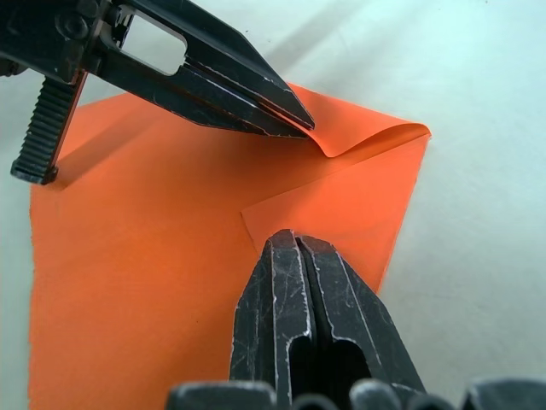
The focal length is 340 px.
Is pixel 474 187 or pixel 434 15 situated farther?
pixel 434 15

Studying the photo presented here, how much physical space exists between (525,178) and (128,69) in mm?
132

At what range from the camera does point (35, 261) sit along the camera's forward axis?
11.4cm

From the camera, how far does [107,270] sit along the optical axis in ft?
0.356

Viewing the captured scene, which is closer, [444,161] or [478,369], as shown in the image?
[478,369]

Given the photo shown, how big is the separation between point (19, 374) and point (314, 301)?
0.089 metres

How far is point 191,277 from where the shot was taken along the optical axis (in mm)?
101

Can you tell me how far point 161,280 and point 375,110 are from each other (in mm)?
100

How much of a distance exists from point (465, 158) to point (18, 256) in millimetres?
160

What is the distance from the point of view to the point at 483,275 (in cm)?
9.4

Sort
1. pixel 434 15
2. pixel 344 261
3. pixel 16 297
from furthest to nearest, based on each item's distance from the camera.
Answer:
pixel 434 15, pixel 16 297, pixel 344 261

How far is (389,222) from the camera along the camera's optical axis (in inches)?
4.10

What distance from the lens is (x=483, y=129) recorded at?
122 mm

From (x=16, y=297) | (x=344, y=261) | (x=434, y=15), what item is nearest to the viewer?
(x=344, y=261)

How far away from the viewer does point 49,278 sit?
0.110 m

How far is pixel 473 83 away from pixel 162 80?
0.122m

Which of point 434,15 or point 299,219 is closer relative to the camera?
point 299,219

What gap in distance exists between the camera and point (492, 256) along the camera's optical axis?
97 mm

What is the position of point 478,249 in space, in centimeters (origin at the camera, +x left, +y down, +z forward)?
(-6.1, 1.4, 9.8)

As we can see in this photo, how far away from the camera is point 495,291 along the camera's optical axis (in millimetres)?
91

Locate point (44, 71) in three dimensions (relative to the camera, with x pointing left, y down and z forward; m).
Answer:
(0.062, -0.035, 0.089)

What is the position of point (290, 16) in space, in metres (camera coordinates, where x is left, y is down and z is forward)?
(-0.009, -0.100, 0.178)
